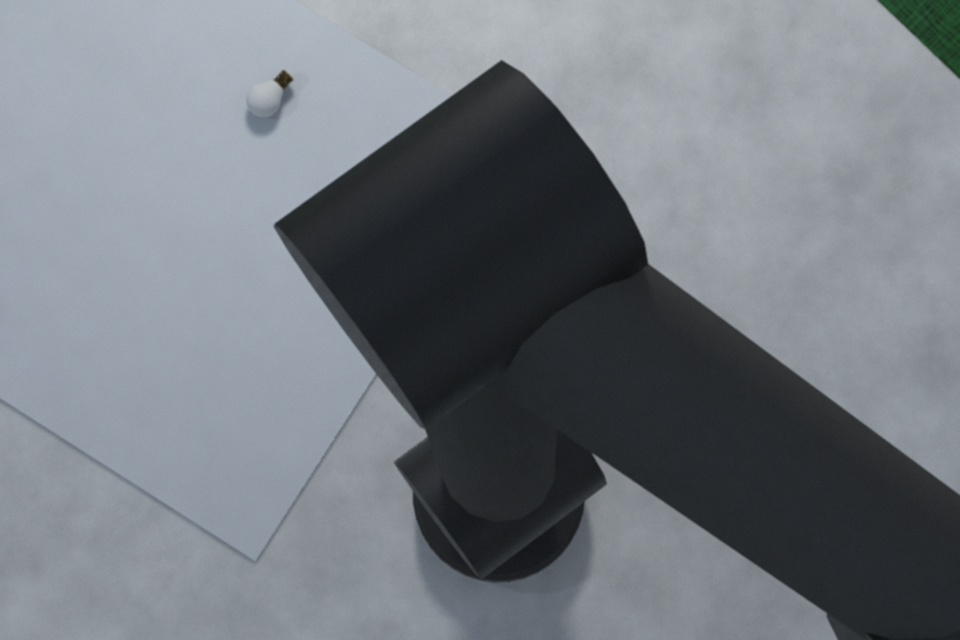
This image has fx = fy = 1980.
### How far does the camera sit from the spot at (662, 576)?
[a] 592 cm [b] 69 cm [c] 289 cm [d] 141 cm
[d]

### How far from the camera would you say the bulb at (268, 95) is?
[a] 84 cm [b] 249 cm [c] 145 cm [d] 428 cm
[c]

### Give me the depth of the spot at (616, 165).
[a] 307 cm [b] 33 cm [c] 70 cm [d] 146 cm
[d]

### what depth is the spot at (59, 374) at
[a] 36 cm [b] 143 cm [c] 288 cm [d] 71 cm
[b]

